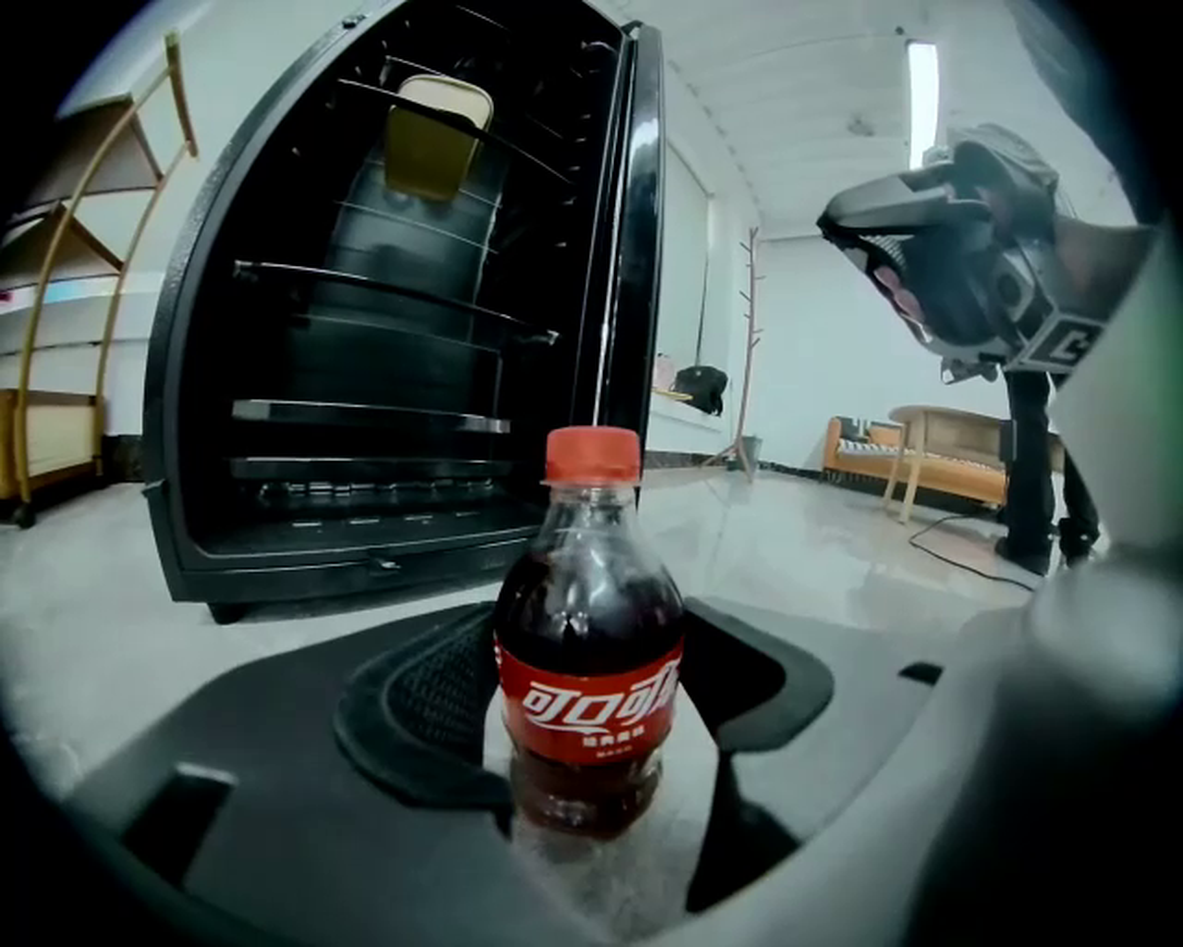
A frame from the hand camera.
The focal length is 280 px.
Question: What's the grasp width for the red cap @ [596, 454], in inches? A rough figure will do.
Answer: About 1 in across.

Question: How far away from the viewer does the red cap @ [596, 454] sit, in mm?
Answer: It's roughly 103 mm from the lens.

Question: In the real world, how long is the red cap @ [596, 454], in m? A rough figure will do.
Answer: My estimate is 0.04 m.

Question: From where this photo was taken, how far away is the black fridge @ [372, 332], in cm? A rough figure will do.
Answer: The black fridge @ [372, 332] sits about 28 cm away.

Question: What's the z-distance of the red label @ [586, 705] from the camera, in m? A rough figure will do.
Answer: Estimated at 0.08 m.

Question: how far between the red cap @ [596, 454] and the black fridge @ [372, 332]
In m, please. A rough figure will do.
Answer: Around 0.36 m, point to point.

